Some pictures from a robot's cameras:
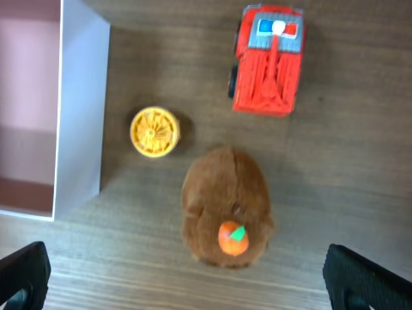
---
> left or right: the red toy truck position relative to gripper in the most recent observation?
right
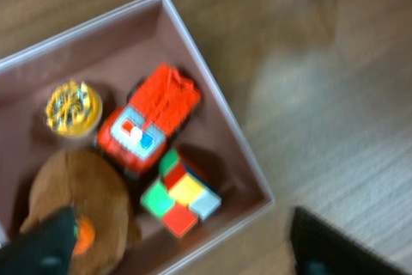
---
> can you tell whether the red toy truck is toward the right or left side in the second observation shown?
left
